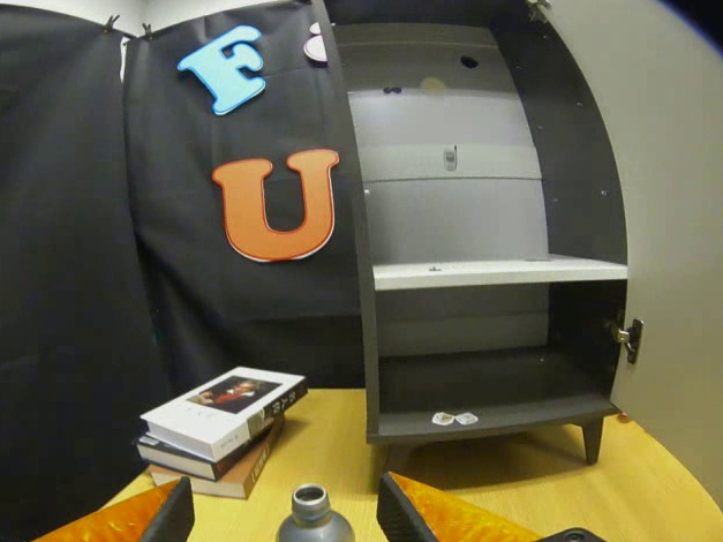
Pixel (138, 286) vs pixel (29, 335): how much deeper into the scene is the first in inches?

Pixel (138, 286) is 11.4 inches farther back.

More than 20 inches between the camera and pixel (319, 270)?

yes

Pick the nearer of pixel (189, 400) and pixel (415, 431).

Pixel (415, 431) is in front.

Could you tell me how far apart pixel (189, 400) and pixel (29, 335) really are in inches?

The distance is about 16.4 inches.

